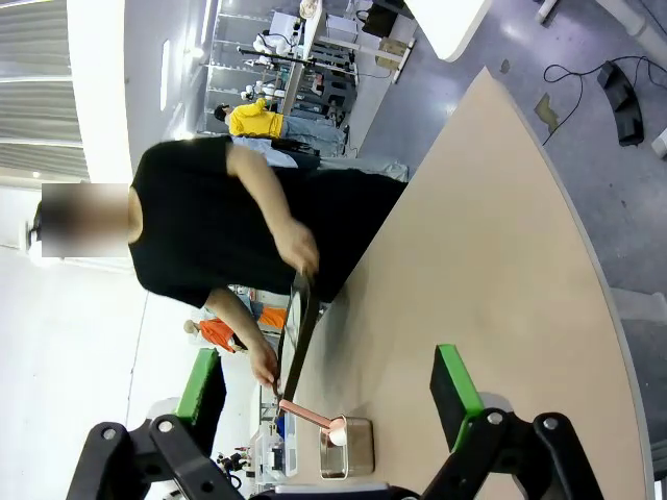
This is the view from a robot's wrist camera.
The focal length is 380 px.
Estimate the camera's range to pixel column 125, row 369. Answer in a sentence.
I'd estimate 14.9 ft.

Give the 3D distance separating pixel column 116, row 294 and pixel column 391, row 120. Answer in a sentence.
I'd say 14.9 ft.

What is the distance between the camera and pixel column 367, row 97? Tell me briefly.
About 13.0 ft.

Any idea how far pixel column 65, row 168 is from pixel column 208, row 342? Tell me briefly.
Just about 10.4 ft.

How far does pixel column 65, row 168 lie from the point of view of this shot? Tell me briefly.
Approximately 13.7 ft.

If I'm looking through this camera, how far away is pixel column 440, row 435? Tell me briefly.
Looks like 1.5 ft.

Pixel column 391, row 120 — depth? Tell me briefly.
10.5 ft.

